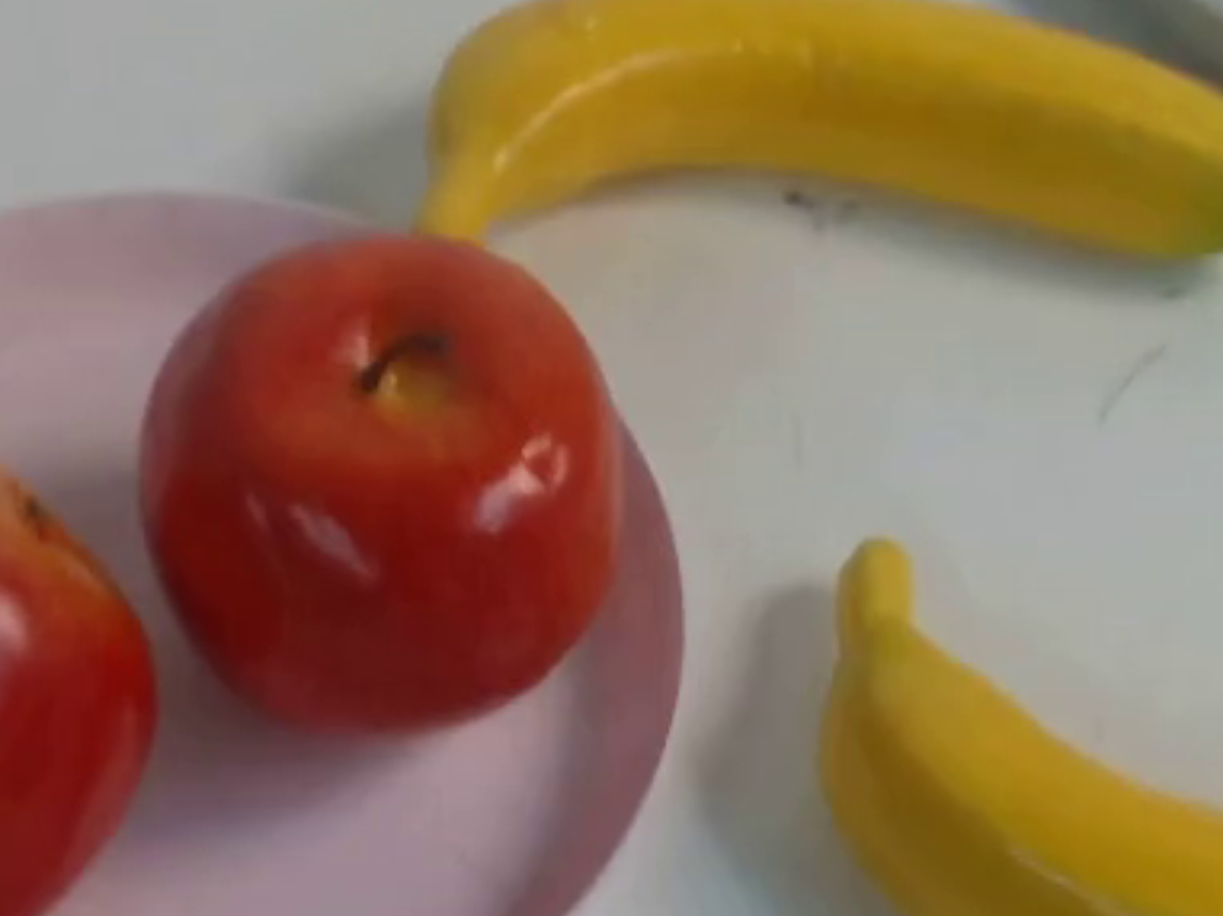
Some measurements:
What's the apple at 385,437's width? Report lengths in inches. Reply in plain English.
Around 3 inches across.

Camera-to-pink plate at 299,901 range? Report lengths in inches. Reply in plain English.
About 13 inches from the camera.

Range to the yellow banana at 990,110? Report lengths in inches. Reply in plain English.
Depth: 15 inches.

